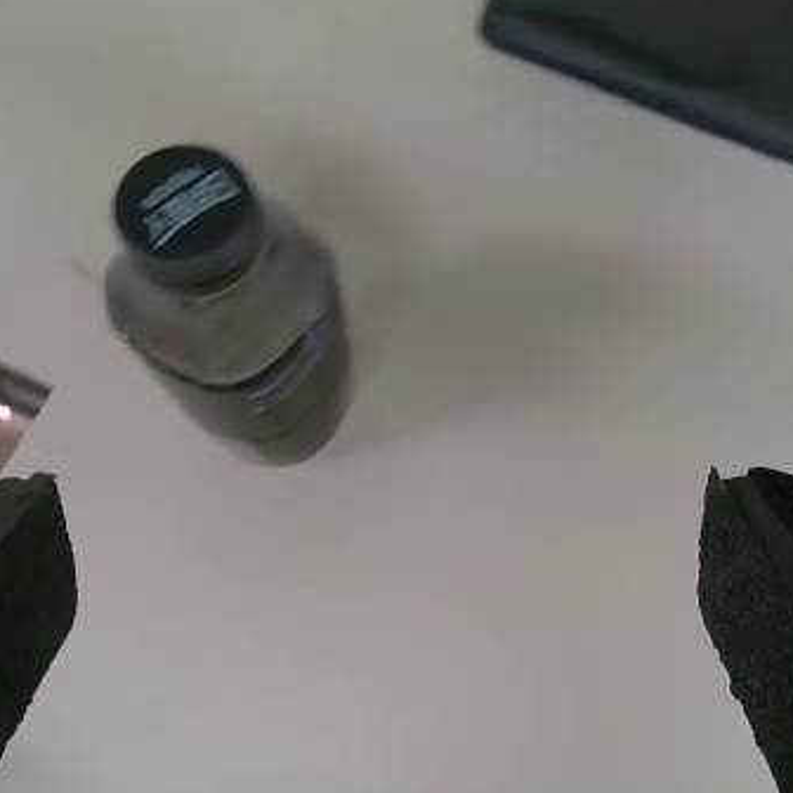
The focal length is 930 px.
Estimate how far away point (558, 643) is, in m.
0.38
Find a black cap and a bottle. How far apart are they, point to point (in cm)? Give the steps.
Black cap: at (182, 206), depth ≈ 25.3 cm
Bottle: at (225, 298), depth ≈ 27.0 cm
Offset in the image plane ≈ 2.4 cm
Depth offset = 27.0 - 25.3 = 1.7 cm
Distance = sqrt(offset in the image plane^2 + depth offset^2) = sqrt(2.4^2 + 1.7^2) = 2.9 cm
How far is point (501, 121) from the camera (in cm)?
45.5
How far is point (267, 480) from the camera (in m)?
0.40
